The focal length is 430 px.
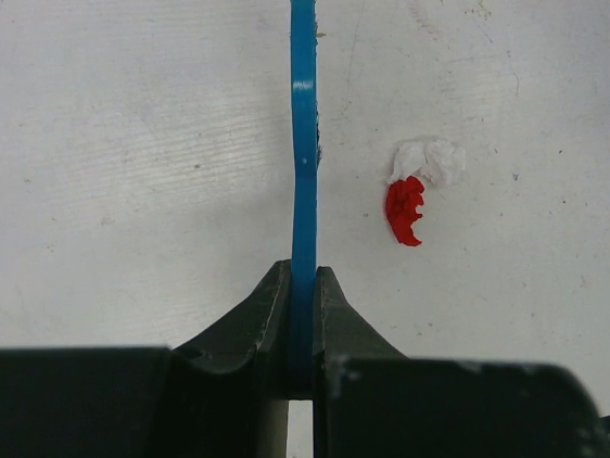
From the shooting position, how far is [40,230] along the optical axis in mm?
290

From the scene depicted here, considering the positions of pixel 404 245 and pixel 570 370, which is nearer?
pixel 404 245

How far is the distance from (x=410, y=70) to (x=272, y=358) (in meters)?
0.283

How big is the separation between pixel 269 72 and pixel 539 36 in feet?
0.681

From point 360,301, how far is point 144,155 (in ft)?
0.610

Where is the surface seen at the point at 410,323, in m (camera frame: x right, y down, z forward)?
(0.082, 0.074, 0.330)

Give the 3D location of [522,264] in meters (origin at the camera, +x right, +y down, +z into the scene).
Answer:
(0.174, 0.028, 0.335)

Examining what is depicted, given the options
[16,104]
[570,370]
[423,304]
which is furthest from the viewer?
[570,370]

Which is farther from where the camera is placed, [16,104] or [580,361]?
[580,361]

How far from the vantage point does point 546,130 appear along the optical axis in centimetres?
32.4

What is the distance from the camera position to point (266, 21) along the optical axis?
29.1 cm

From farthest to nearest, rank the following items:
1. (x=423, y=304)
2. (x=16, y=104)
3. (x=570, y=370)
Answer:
(x=570, y=370) > (x=423, y=304) > (x=16, y=104)

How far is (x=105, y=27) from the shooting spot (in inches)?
11.01

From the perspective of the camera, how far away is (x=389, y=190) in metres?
0.308

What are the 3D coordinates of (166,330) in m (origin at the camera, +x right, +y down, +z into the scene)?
(-0.099, 0.072, 0.308)

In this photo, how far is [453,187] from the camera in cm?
32.0

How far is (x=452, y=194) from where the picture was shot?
1.054ft

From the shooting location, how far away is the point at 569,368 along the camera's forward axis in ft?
1.152

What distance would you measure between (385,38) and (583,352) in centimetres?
30.3

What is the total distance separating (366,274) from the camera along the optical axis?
0.321 metres

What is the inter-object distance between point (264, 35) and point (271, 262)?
15.8 centimetres

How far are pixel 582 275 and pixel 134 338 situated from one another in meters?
0.354
